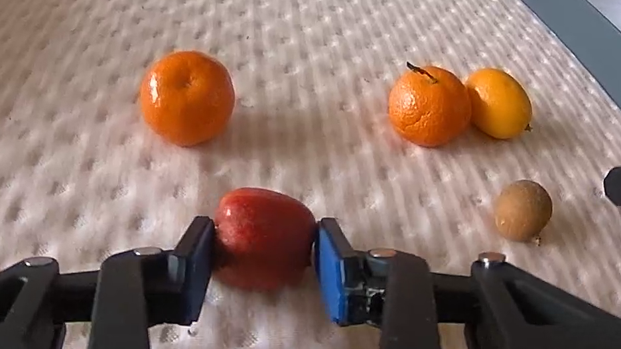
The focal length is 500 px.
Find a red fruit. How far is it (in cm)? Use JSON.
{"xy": [263, 245], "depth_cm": 13.8}
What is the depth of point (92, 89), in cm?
23.6
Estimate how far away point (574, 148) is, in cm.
23.1
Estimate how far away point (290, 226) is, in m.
0.14
